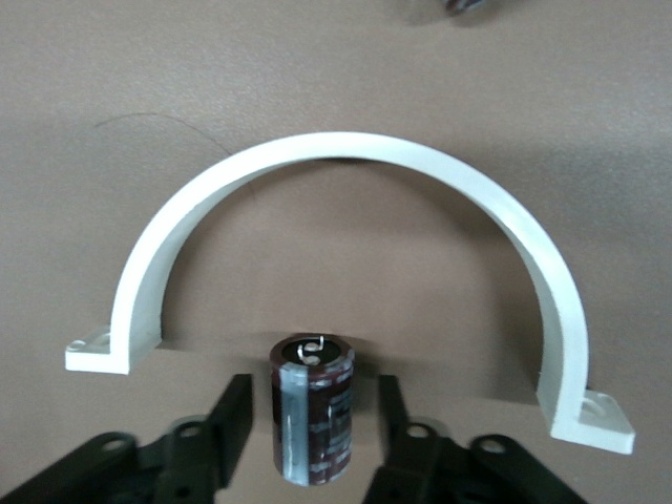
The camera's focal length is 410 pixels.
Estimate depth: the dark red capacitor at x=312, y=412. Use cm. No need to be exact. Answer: 14 cm
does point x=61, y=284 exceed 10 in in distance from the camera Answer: no
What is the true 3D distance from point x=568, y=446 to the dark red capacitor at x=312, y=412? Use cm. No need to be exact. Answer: 11 cm
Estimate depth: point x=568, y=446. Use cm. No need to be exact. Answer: 16 cm
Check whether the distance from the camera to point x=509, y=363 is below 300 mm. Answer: yes
